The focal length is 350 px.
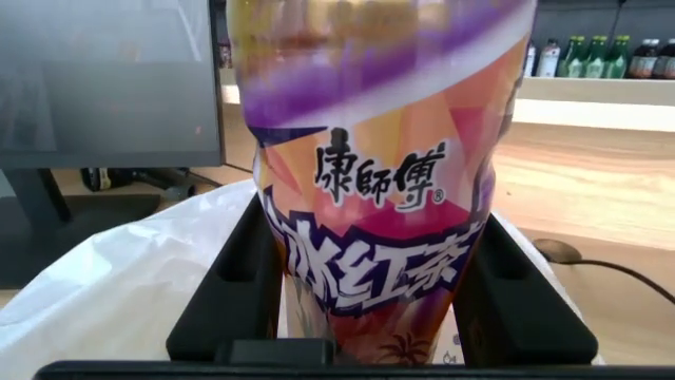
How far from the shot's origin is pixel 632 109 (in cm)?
27.9

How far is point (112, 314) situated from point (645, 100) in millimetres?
403

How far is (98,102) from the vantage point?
346mm

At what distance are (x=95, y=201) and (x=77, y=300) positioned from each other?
16.71 inches

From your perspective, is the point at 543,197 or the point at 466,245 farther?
the point at 543,197

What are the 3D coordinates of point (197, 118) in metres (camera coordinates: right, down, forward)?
(-0.139, -0.070, 0.344)

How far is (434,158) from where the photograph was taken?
6.4cm

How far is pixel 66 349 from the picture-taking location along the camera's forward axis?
0.14 m

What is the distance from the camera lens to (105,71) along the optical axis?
0.34 metres

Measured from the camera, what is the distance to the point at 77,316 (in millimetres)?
140

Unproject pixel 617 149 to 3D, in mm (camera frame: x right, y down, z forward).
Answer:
(299, -42, 364)

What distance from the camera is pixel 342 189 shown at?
6.7cm

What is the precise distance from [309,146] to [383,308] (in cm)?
4.3

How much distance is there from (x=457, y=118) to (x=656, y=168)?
435 mm

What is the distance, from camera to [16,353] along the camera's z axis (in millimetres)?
122

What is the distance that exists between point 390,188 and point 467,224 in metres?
0.02

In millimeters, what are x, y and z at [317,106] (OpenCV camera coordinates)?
(-3, -15, 61)

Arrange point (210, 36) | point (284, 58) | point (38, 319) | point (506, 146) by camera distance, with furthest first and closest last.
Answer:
1. point (506, 146)
2. point (210, 36)
3. point (38, 319)
4. point (284, 58)

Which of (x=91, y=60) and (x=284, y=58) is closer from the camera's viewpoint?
(x=284, y=58)

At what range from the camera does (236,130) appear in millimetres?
433

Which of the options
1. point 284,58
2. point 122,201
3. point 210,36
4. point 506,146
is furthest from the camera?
point 122,201

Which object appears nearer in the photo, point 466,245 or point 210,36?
point 466,245

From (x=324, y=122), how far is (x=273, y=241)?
0.134 feet
